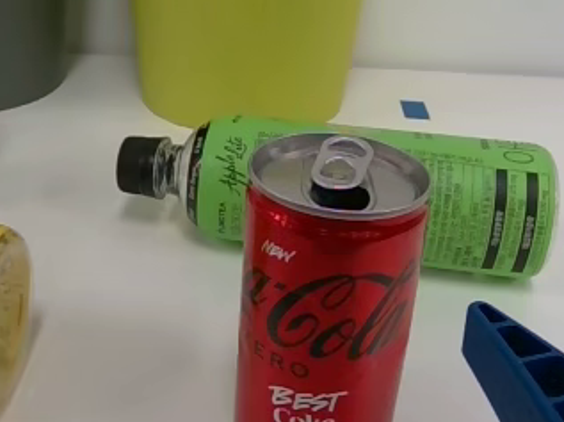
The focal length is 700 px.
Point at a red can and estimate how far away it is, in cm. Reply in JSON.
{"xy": [333, 333], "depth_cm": 19.2}
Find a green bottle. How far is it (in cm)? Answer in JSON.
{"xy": [468, 202], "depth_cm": 30.7}
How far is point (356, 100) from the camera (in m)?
0.559
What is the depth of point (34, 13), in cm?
51.3
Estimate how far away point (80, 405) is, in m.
0.255
